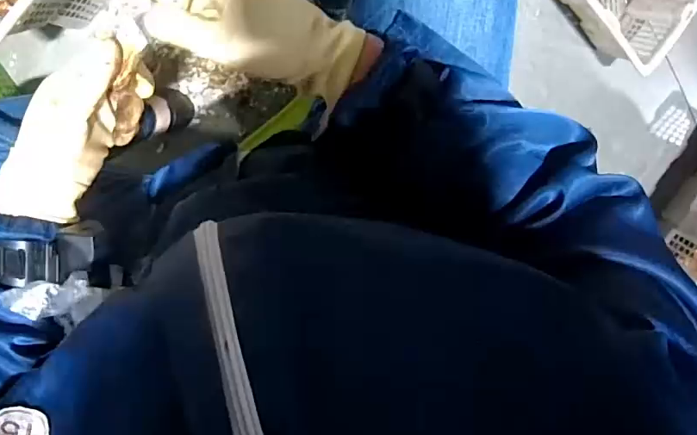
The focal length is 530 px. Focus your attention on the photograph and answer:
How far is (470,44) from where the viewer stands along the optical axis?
1.293ft

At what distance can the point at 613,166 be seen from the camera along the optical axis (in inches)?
35.00

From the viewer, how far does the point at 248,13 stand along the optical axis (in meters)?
0.307

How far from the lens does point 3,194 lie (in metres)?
0.319

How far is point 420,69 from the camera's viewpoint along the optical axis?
1.083 ft

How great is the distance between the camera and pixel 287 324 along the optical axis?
0.196m

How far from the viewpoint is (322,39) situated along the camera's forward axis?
1.030 feet
